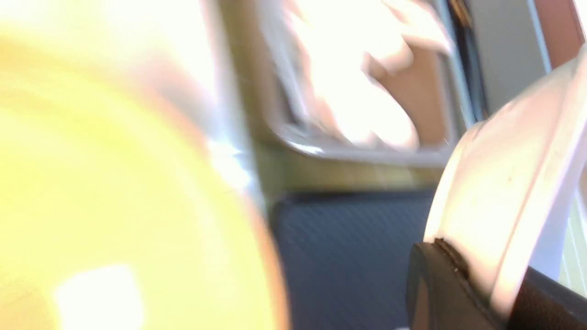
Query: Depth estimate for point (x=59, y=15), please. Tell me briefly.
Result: The distance from the camera to point (x=59, y=15) is 34.2 cm.
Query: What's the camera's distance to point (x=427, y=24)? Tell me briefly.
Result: Point (x=427, y=24) is at a depth of 46.6 cm.
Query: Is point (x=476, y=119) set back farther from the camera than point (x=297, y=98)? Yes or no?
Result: yes
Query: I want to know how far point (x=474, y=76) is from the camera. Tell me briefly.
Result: Point (x=474, y=76) lies at roughly 63.0 cm from the camera.
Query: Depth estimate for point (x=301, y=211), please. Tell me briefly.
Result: In this image, the depth of point (x=301, y=211) is roughly 41.9 cm.
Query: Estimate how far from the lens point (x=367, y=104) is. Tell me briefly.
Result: The distance between the lens and point (x=367, y=104) is 44.7 cm.
